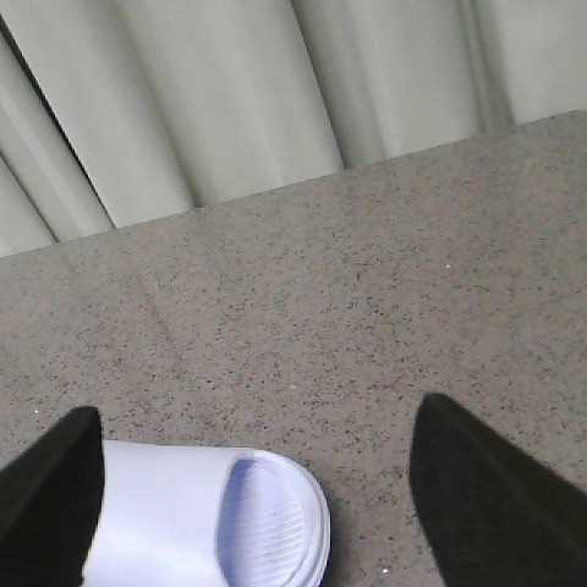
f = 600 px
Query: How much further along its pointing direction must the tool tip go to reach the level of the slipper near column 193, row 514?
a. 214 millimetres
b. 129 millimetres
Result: b
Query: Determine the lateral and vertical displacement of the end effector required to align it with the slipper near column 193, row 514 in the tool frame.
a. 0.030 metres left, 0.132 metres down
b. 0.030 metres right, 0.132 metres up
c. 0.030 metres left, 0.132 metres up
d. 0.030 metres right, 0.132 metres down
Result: a
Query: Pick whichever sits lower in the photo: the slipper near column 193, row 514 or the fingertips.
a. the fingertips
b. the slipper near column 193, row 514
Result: b
